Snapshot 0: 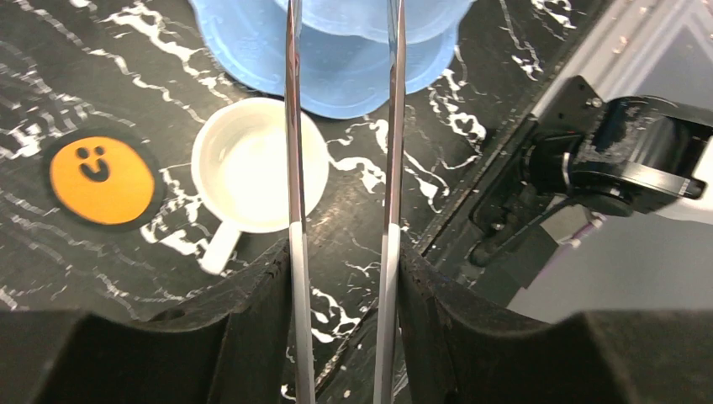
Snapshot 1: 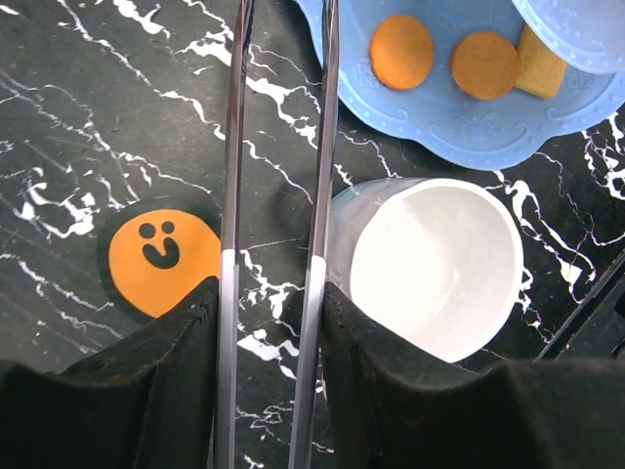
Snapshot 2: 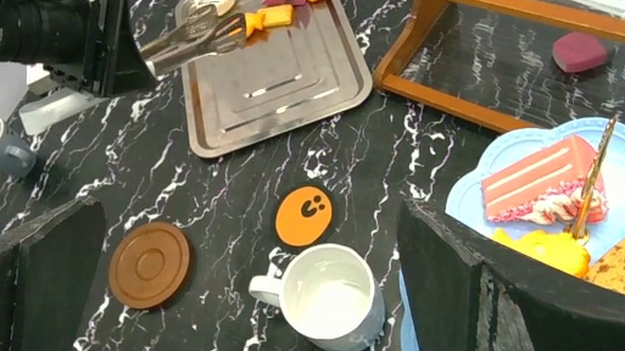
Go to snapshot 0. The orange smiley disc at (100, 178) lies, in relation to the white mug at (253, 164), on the left side of it in the image.
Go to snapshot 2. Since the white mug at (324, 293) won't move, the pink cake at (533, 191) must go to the left in the image to meet it.
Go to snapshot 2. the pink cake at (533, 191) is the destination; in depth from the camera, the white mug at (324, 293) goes closer
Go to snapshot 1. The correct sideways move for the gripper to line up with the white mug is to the right.
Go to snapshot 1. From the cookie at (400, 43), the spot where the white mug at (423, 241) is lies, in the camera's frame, 0.6 inches right, 4.7 inches down and 0.1 inches forward.
